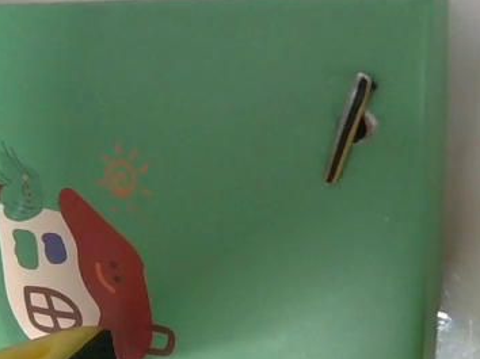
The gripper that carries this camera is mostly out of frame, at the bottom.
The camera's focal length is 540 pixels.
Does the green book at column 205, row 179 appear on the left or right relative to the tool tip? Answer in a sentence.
Relative to the gripper, the green book at column 205, row 179 is on the left.
